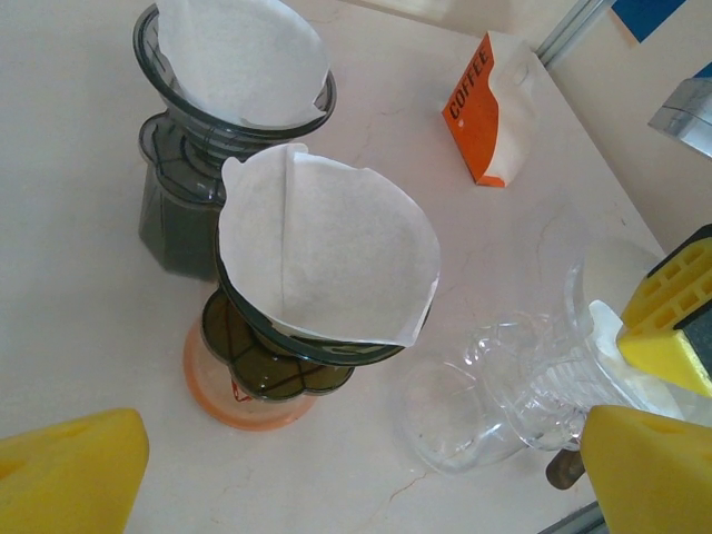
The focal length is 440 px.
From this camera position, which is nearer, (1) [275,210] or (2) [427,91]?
(1) [275,210]

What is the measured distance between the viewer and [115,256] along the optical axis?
323mm

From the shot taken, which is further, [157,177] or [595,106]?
[595,106]

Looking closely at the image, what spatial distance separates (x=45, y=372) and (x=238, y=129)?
7.92 inches

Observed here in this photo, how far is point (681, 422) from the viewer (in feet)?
0.265

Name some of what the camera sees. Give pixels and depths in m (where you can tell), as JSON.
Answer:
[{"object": "amber dripper", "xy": [249, 394], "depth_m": 0.229}, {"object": "clear glass dripper", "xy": [488, 389]}, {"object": "dark dripper", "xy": [169, 154], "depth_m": 0.268}]

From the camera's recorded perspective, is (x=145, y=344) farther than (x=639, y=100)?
No

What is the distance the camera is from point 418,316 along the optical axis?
0.622ft

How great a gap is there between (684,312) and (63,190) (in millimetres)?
398

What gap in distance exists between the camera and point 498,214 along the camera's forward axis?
0.548m

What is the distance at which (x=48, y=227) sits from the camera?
0.313 m

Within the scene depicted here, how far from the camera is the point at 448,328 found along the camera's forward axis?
0.423m

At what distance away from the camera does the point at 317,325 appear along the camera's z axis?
0.245 meters

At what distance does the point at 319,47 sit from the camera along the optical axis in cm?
24.8

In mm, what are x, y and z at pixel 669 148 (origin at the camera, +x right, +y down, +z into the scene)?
(527, -199, 729)

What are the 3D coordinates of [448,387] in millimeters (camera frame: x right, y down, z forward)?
(83, 108, 390)

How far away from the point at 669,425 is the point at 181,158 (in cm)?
27.1

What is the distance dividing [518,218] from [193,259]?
0.413m
